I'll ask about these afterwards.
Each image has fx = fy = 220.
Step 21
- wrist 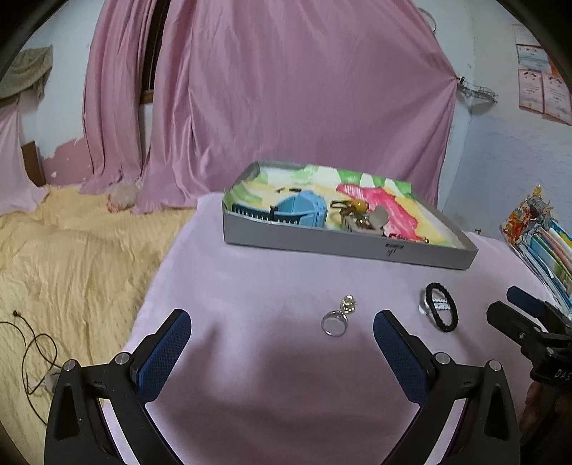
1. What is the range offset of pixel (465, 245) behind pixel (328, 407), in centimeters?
I'd say 14.7cm.
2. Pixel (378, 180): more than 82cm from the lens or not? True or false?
false
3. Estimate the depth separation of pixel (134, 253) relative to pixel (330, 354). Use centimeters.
Pixel (134, 253) is farther by 44.0cm.
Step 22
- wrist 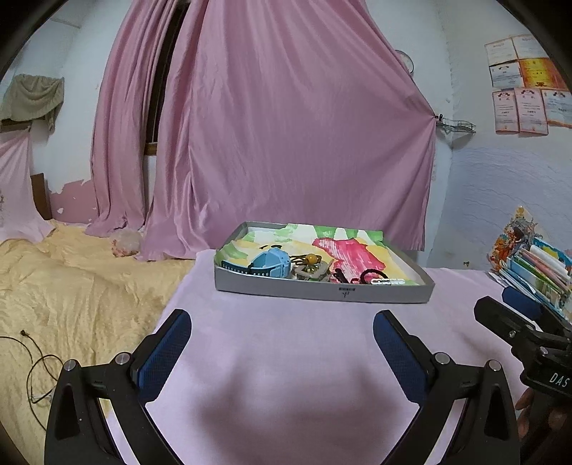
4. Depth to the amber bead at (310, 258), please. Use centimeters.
Close to 31.9cm.
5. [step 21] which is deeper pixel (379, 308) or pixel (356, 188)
pixel (356, 188)
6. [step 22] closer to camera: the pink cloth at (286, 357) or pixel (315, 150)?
It looks like the pink cloth at (286, 357) is nearer.
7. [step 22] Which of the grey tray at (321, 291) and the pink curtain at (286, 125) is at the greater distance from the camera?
the pink curtain
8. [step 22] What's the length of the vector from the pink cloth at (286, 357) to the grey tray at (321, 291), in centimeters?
Best guess: 11.1cm.
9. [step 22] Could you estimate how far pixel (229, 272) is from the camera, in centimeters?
27.8cm.
